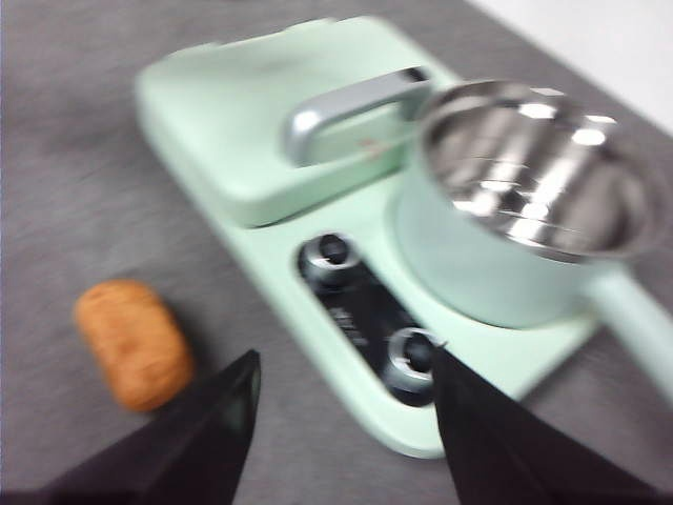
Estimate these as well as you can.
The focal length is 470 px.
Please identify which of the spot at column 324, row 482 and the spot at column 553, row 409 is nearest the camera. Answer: The spot at column 324, row 482 sits closer.
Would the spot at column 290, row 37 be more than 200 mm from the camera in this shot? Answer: yes
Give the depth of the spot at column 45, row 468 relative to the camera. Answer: That's 277 mm.
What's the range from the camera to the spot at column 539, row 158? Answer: The camera is 345 mm from the spot at column 539, row 158.
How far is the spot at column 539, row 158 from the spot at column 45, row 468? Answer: Close to 378 mm.
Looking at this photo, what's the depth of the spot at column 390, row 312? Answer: Its depth is about 310 mm.
